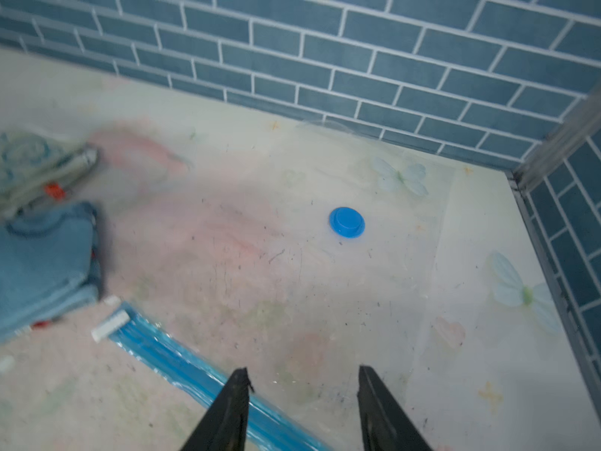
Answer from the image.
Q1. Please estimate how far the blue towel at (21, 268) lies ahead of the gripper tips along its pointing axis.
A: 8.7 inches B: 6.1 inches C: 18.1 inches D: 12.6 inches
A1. B

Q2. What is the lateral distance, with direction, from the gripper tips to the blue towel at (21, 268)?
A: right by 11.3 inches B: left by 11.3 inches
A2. B

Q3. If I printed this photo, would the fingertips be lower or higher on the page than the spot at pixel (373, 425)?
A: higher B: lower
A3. A

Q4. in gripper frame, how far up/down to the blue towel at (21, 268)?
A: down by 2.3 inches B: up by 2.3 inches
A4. A

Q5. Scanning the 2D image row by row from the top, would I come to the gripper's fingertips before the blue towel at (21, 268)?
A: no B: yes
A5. A

